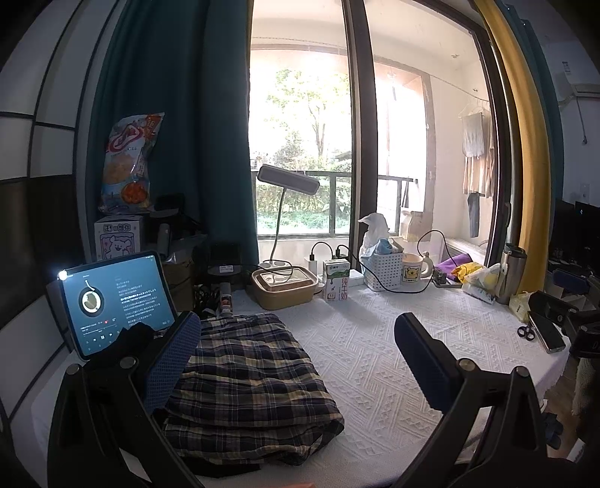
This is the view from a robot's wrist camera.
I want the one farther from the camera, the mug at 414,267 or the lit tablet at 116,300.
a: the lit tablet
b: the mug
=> b
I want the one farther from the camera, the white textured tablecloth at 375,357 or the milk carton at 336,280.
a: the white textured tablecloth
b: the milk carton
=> b
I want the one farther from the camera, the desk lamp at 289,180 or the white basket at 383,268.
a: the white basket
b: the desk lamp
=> a
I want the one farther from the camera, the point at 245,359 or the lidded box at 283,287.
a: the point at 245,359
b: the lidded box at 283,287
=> b
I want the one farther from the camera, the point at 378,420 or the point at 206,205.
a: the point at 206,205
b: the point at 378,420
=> a
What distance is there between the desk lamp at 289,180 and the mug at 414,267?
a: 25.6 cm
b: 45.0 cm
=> b
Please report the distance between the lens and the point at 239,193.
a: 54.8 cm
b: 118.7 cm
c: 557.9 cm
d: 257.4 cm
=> a
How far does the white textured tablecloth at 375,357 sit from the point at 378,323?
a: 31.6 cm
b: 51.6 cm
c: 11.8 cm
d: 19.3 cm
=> c
